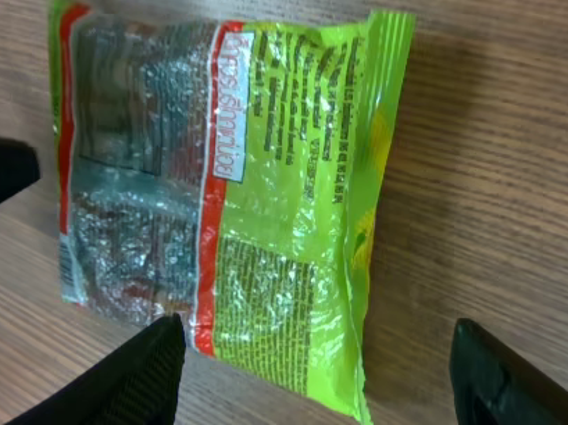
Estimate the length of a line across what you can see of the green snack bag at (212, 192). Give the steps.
True size ≈ 11.9 cm
Edges: (195, 348), (231, 21)
Size in the image = sqrt((231 - 195)^2 + (348 - 21)^2) = 329 px
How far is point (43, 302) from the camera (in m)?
0.245
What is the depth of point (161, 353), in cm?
8.2
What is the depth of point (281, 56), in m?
0.135
